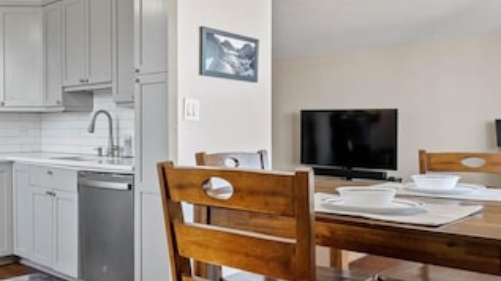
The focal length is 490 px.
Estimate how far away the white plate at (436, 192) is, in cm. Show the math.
Edge pixels: (401, 189), (484, 188)
True size ≈ 27.6 cm
Size in the image = √((484 − 401)² + (189 − 188)²) = 83 px
Depth = focal length × true size ÷ size in the image = 490 × 27.6 ÷ 83 = 162.9 cm
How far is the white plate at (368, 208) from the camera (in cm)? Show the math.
Edge pixels: (321, 204), (424, 209)
True size ≈ 27.5 cm
Size in the image = √((424 − 321)² + (209 − 204)²) = 103 px
Depth = focal length × true size ÷ size in the image = 490 × 27.5 ÷ 103 = 130.8 cm
